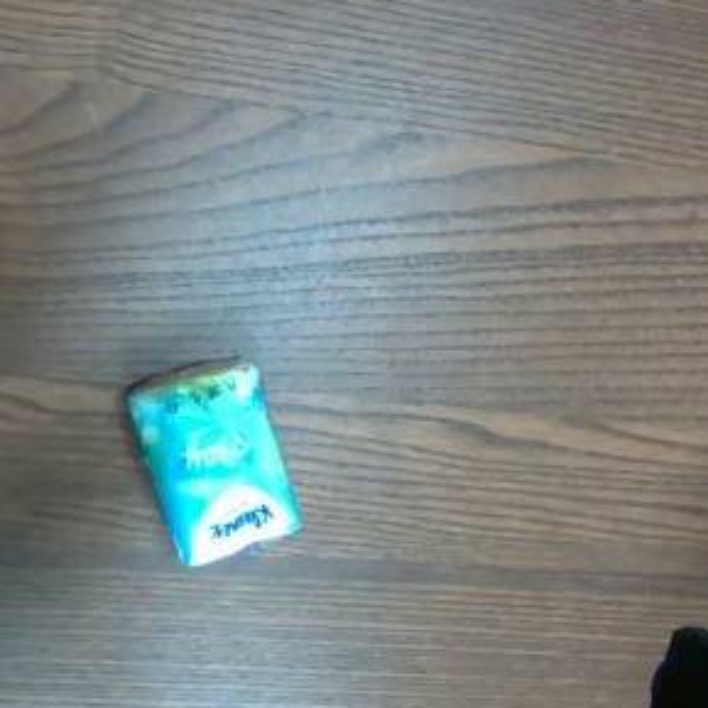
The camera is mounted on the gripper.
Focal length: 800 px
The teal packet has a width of 5.0 cm.
